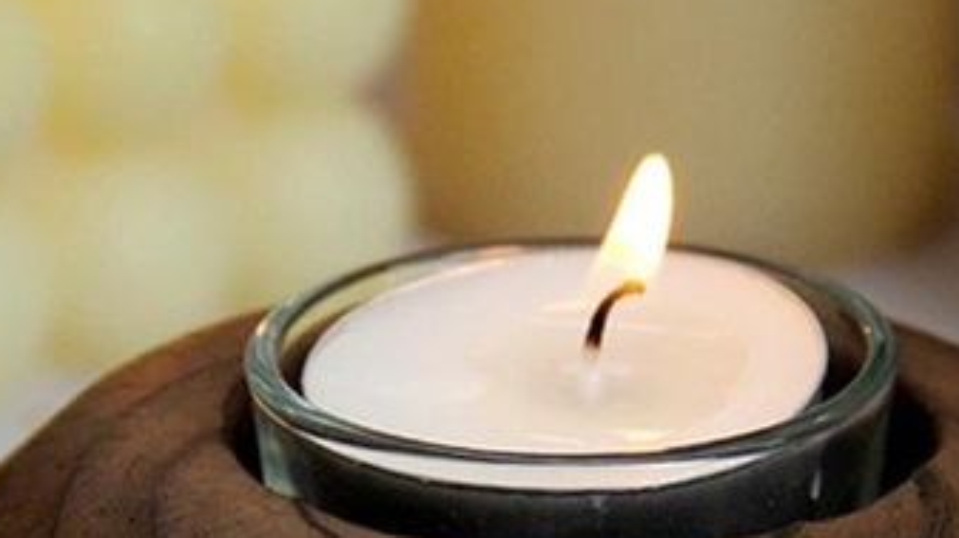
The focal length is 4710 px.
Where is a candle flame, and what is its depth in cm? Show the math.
Pixel: (638, 229)
Endpoints: (604, 294), (664, 157)
Span in the image = √((664 − 604)² + (294 − 157)²) = 150 px
True span ≈ 1.1 cm
Distance from the camera = focal length × true span / span in the image = 4710 × 1.1 / 150 = 34.5 cm
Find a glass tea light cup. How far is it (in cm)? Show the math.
Pixel: (579, 391)
Endpoints: (254, 397), (892, 391)
Span in the image = √((892 − 254)² + (397 − 391)²) = 638 px
True span ≈ 4.6 cm
Distance from the camera = focal length × true span / span in the image = 4710 × 4.6 / 638 = 34.0 cm
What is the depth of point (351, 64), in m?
0.510
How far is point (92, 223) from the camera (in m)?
0.494
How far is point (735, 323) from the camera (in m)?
0.348
